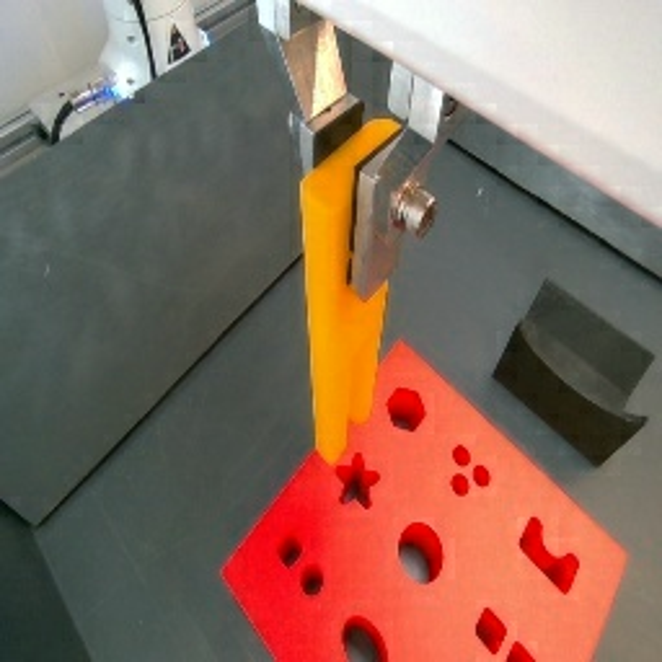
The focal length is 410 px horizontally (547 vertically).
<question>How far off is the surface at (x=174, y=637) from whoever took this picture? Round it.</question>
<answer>0.34 m</answer>
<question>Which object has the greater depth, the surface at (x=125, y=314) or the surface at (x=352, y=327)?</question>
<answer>The surface at (x=125, y=314)</answer>
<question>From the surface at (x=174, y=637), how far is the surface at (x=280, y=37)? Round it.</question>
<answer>0.36 m</answer>
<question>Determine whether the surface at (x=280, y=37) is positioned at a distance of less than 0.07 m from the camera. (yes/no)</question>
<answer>No</answer>
